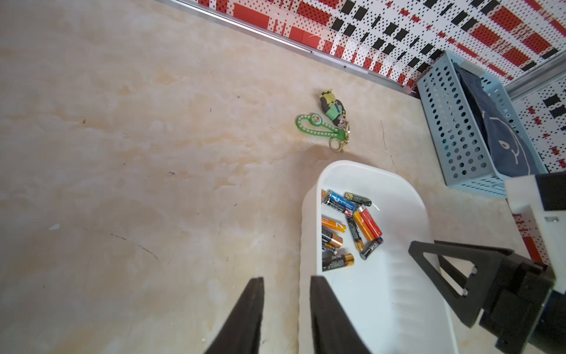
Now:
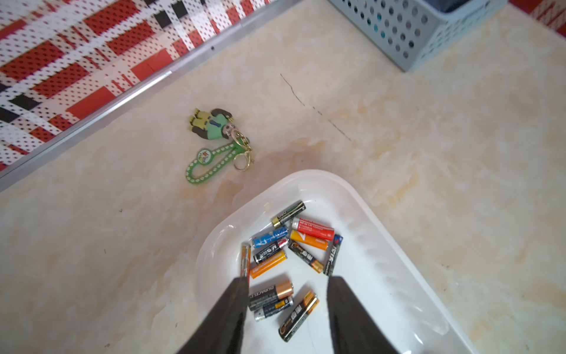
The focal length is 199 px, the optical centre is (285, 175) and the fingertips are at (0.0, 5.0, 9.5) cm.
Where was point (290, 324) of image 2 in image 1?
[328, 262]
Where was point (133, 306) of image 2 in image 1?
[210, 164]
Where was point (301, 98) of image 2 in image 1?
[386, 144]
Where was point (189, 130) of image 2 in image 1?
[313, 96]
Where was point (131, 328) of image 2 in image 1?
[200, 177]
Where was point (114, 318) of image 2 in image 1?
[190, 159]
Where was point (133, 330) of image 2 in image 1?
[200, 180]
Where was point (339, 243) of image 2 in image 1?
[379, 243]
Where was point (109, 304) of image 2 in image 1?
[191, 146]
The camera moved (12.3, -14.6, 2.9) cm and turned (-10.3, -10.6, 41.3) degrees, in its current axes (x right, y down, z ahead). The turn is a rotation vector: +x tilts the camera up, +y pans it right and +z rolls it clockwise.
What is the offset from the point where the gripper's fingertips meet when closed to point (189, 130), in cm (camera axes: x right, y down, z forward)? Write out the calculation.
Same point in image 1: (313, 96)
Lens distortion: small
Without the rotation = (313, 96) rotated by (10.3, 10.6, -41.3) degrees = (273, 40)
Parallax in y = 40 - 130 = -90 px
Pixels from centre = 40 - 175 = -135 px
Depth = (focal length × move down - pixels from centre × move ahead) / parallax = (199 × (-14.6) - (-135) × 2.9) / (-90) = (-2905.4 - (-391.5)) / (-90) = -2513.9 / (-90) = 27.9 cm
Right of the camera ≈ -13.5 cm
Down from the camera ≈ -5.8 cm
From the fingertips = (right, down, depth) - fingertips = (-13.5, -5.8, 27.9) - (0.0, 5.0, 9.5) = (-13.5, -10.8, 18.4) cm
If I closed now, would that point be between the fingertips? no
